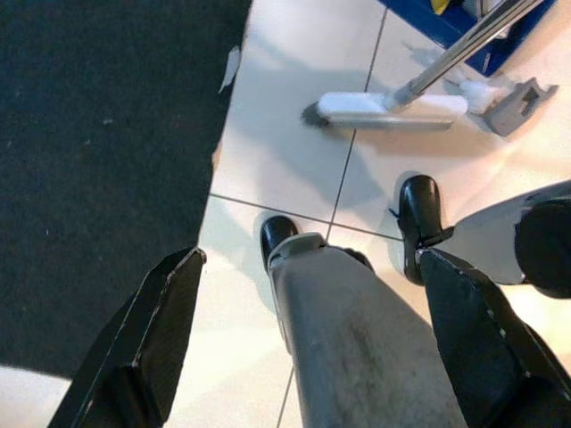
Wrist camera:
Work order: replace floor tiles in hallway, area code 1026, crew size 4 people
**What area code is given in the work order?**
1026

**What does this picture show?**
It shows a downward view of a person's legs on a tiled floor, with a dark carpet and some cleaning gear nearby.

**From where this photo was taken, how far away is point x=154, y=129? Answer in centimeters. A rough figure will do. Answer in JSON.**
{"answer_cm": 61}

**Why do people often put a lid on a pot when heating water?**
A lid keeps heat in, so the water boils sooner.

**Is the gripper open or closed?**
It is open.

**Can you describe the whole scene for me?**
The camera looks down at a floor of pale tiles with a dark carpet on the left. Someone in grey trousers and black shoes is standing on the tiles, between and beside two black gripper fingers. Near the top right are a white cleaning head on a metal pole, a grey plastic piece and part of a blue container.

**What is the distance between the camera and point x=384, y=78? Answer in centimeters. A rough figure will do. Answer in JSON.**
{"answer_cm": 62}

